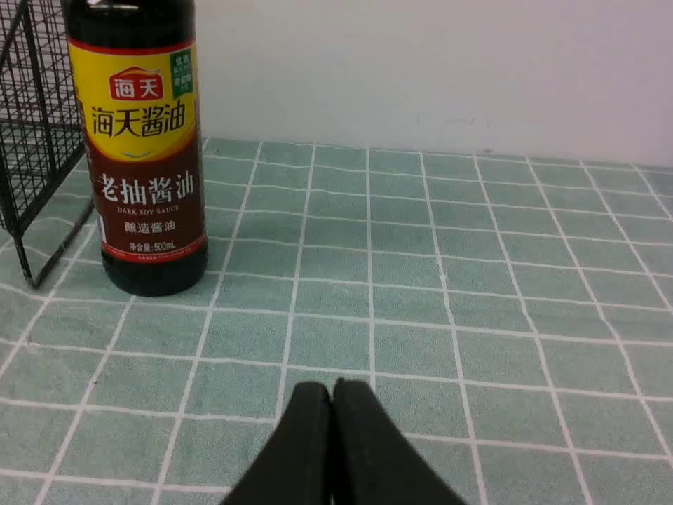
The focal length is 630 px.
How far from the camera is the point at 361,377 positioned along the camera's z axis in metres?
0.341

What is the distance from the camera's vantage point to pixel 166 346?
349 millimetres

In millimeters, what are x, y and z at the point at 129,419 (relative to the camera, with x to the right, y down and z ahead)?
(-101, 81, 305)

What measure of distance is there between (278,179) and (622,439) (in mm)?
314

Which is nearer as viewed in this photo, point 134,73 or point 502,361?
point 134,73

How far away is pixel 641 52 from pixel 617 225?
0.492ft

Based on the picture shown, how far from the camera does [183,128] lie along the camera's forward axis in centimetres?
31.9

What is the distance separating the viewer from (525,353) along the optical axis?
1.216ft

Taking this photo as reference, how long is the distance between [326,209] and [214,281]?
0.122m

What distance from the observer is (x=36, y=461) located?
0.281 meters

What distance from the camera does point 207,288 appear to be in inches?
15.56

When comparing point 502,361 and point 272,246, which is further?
point 272,246

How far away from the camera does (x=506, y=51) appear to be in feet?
1.761

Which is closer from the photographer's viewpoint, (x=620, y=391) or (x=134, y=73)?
(x=134, y=73)

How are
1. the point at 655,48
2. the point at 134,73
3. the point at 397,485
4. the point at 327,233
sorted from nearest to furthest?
the point at 397,485 < the point at 134,73 < the point at 327,233 < the point at 655,48

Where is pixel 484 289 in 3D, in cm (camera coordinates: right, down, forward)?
(9.6, 2.4, 41.8)

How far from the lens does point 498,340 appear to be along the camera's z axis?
0.377 meters

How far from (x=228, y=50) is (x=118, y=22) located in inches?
10.85

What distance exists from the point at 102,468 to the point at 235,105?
0.366 metres

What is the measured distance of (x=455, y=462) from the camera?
30.1cm

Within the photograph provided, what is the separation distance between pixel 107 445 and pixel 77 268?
0.147 metres

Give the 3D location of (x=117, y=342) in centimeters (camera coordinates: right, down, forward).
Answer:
(-12.2, 5.0, 34.8)

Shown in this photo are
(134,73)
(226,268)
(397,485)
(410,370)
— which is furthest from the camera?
(226,268)
